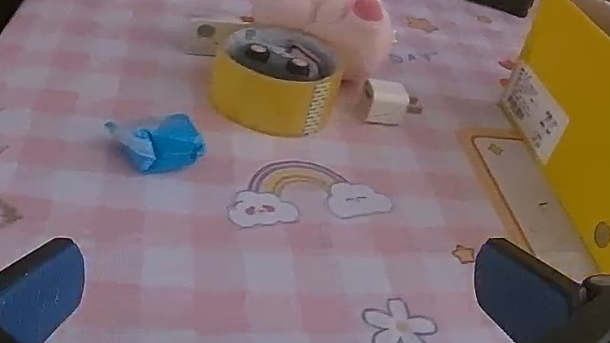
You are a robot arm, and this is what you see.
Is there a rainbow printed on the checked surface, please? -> Yes, there is.
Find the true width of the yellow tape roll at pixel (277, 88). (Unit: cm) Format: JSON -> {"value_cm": 8}
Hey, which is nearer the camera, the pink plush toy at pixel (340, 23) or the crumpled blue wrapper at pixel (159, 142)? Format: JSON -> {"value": "crumpled blue wrapper"}
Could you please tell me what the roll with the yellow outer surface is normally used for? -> Sealing or sticking things together
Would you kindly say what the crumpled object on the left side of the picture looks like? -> A crumpled blue wrapper
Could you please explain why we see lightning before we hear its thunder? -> Light travels much faster than sound, so the flash reaches us first.
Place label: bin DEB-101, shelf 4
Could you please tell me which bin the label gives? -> The label gives bin DEB-101.
